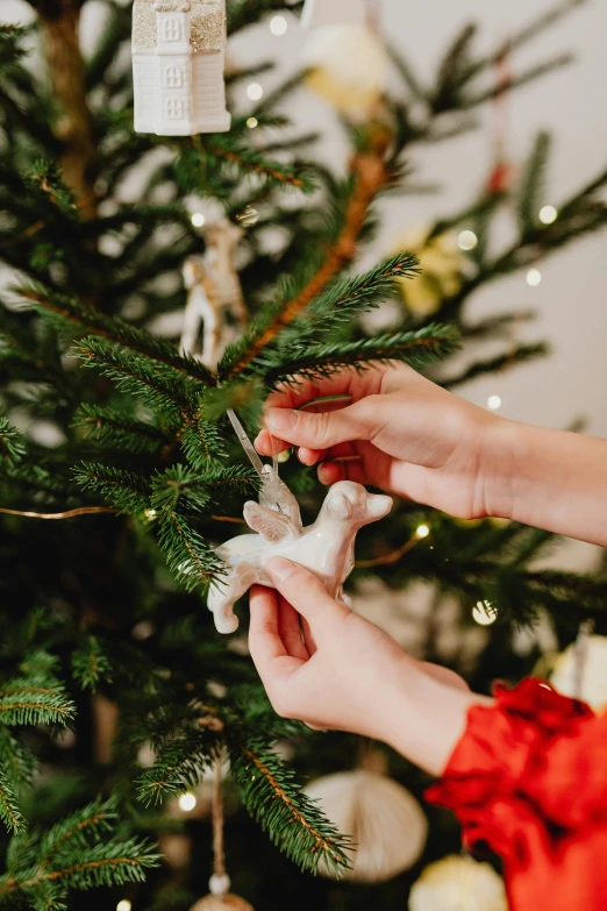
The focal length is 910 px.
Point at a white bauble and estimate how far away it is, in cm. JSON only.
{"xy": [373, 823], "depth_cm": 64.6}
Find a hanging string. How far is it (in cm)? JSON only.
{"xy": [218, 834], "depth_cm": 50.2}
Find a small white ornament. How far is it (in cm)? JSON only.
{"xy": [294, 546], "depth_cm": 43.7}
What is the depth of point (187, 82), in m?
0.446
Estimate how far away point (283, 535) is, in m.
0.435
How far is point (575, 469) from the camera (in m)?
0.481
